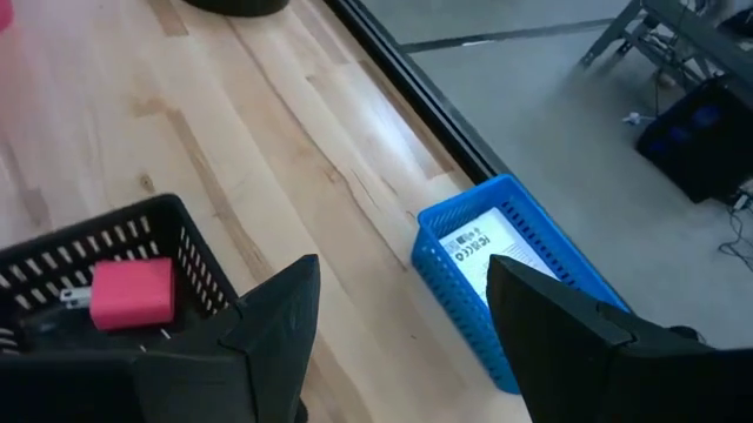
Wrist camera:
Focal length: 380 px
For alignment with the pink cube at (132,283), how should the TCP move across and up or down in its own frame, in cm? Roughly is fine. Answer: left: 15 centimetres, down: 6 centimetres
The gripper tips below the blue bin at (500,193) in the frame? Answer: yes
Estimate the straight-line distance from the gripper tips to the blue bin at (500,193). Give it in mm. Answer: approximately 259 millimetres
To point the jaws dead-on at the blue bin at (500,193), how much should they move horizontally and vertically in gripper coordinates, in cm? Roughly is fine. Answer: right: 10 centimetres, down: 5 centimetres
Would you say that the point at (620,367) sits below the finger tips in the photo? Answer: yes
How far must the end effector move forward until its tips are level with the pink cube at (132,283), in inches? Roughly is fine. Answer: approximately 4 inches
